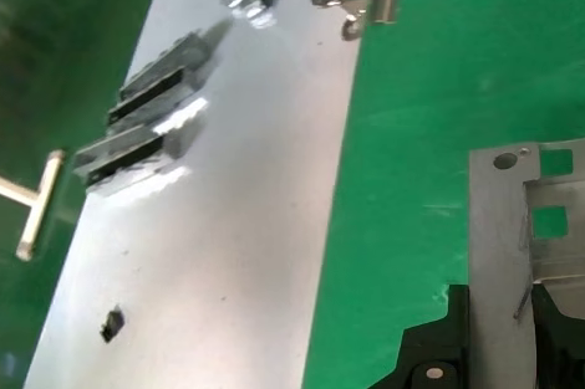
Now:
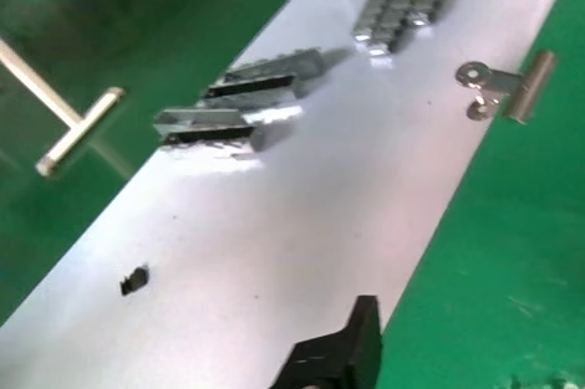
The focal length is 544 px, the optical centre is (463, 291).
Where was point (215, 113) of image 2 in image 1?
[125, 136]
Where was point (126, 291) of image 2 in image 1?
[108, 337]
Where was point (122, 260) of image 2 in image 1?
[95, 310]
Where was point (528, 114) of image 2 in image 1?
[394, 12]
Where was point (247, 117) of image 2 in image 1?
[156, 128]
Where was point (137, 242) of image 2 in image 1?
[102, 289]
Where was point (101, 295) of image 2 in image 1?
[88, 349]
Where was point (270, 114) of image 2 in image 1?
[179, 117]
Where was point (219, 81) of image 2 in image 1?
[118, 102]
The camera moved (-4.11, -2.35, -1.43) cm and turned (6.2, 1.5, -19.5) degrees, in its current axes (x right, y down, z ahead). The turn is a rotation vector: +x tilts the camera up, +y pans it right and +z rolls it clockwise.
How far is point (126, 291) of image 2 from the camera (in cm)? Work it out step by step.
Match in image 1: (108, 337)
Lens distortion: small
Corrected for the turn = (108, 337) rotated by (-6.2, -1.5, 19.5) degrees = (82, 270)
Parallax in x = 82 − 126 = -44 px
Pixels from centre = 82 − 463 = -381 px
Depth = (focal length × move right − pixels from centre × move ahead) ÷ parallax = (544 × (-4.11) − (-381) × (-1.43)) ÷ (-44) = (-2235.84 − 544.83) ÷ (-44) = -2780.67 ÷ (-44) = 63.2 cm
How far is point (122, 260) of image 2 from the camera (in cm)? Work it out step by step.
Match in image 1: (95, 310)
Lens distortion: small
Corrected for the turn = (95, 310) rotated by (-6.2, -1.5, 19.5) degrees = (80, 240)
Parallax in x = 80 − 122 = -42 px
Pixels from centre = 80 − 463 = -383 px
Depth = (focal length × move right − pixels from centre × move ahead) ÷ parallax = (544 × (-4.11) − (-383) × (-1.43)) ÷ (-42) = (-2235.84 − 547.69) ÷ (-42) = -2783.53 ÷ (-42) = 66.3 cm
